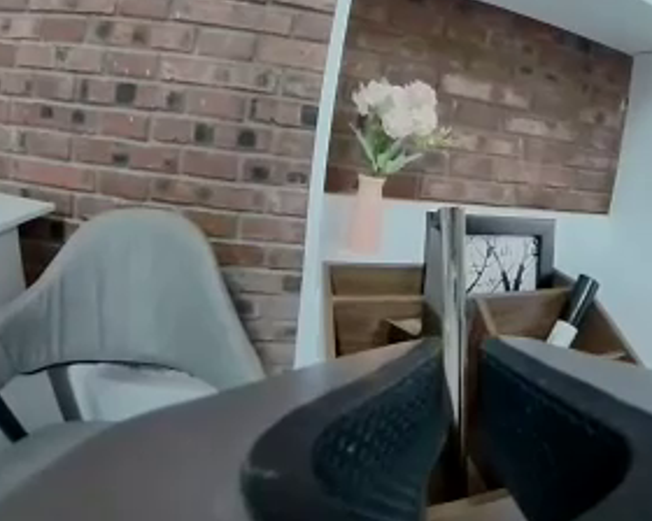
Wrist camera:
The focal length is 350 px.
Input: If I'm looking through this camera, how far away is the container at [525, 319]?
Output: Depth: 223 mm.
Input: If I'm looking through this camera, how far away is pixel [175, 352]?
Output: Depth: 657 mm.
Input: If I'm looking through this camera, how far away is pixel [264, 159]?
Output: Depth: 707 mm.
